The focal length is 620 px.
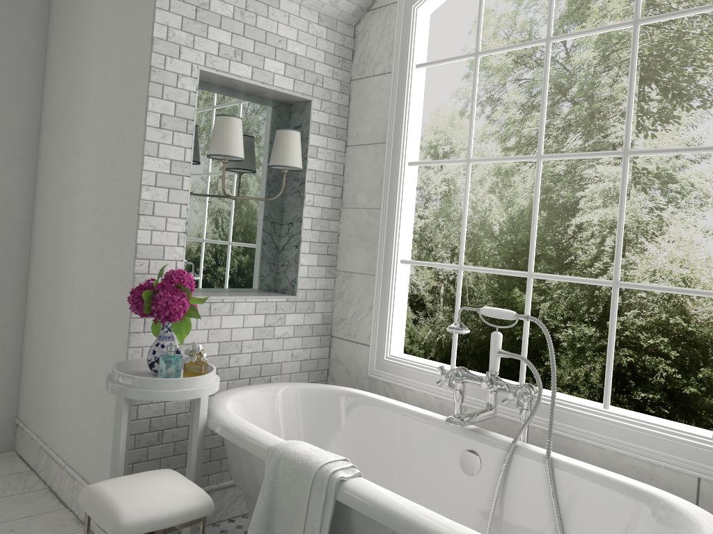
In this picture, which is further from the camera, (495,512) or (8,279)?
(8,279)

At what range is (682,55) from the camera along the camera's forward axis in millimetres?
7120

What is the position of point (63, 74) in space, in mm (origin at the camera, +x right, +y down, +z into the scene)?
(-1732, -987, 3642)

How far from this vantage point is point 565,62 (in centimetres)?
819

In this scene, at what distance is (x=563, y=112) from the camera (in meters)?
8.17

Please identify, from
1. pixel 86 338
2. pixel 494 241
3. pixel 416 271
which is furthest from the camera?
pixel 416 271

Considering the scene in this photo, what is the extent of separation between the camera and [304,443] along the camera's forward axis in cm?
210

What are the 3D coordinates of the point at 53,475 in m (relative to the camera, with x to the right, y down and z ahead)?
(-1.66, 1.28, 3.38)

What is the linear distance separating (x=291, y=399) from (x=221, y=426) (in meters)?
0.66

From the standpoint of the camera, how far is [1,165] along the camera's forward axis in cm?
377

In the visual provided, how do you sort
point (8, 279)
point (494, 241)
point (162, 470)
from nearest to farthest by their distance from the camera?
1. point (162, 470)
2. point (8, 279)
3. point (494, 241)

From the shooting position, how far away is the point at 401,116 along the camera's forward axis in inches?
130

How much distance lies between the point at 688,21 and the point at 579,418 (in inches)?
250

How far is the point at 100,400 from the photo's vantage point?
9.73ft

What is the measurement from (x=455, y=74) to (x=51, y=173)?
7076 mm

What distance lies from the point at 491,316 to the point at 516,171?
6.38 meters

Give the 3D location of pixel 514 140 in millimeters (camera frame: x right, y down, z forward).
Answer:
(2230, -1423, 8684)

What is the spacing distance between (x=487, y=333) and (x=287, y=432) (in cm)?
630

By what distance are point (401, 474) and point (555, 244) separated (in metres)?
6.02

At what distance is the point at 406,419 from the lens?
277 centimetres

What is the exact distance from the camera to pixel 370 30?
350 centimetres

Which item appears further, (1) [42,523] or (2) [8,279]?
(2) [8,279]

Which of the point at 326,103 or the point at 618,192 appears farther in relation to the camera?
the point at 618,192
